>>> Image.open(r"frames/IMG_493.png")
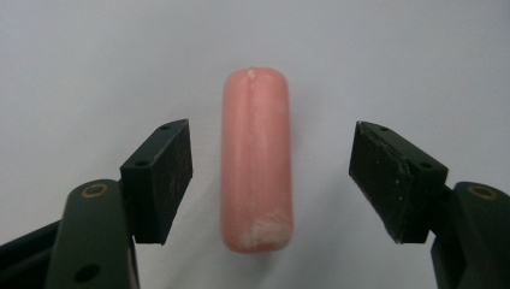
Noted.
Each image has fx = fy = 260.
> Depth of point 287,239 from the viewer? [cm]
10.3
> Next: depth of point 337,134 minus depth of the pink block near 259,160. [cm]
5.9
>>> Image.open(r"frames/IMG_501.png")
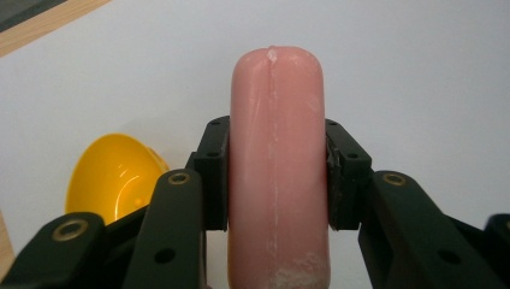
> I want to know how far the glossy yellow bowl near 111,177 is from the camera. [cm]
19.0
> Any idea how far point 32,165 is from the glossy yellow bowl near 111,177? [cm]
10.8
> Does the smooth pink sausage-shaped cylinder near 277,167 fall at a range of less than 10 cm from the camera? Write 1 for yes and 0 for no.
1
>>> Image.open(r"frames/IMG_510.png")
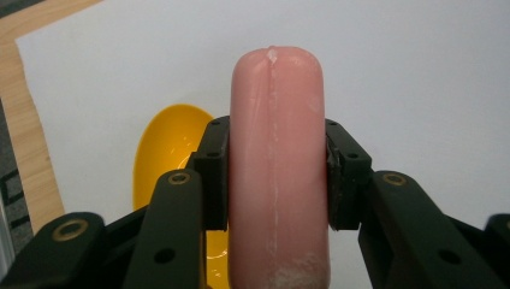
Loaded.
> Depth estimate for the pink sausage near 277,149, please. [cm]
6.7
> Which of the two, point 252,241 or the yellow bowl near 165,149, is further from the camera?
yellow bowl near 165,149
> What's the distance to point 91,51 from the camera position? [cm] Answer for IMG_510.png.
25.7
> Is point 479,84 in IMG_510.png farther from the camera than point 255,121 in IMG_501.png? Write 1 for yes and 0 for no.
1
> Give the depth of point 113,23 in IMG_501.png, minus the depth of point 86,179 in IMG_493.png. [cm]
13.4
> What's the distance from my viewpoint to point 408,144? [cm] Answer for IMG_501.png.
22.9
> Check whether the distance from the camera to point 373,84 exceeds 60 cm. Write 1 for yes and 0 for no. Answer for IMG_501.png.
0
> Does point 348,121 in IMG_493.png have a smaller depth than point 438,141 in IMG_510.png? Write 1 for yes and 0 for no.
1
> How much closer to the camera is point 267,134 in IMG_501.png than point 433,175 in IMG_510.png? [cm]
14.3
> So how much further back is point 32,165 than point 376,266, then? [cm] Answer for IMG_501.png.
17.0
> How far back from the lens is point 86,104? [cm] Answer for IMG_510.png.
24.0
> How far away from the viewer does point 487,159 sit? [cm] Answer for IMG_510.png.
21.3
